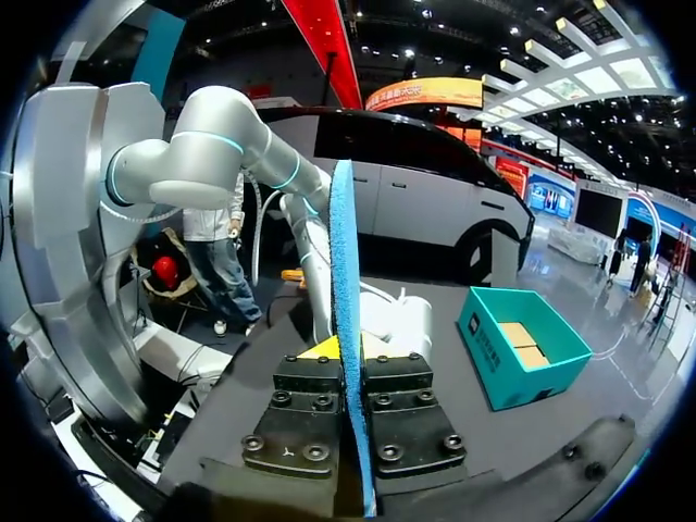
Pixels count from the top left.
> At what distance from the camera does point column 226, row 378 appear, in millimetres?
about 398 millimetres
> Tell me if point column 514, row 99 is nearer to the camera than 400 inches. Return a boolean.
true
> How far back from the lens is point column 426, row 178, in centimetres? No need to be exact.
about 236 centimetres
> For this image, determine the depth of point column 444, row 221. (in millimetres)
about 2504 millimetres
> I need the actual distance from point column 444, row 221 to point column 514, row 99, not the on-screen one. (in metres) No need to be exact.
about 6.71 metres
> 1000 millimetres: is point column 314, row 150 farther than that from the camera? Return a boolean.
true
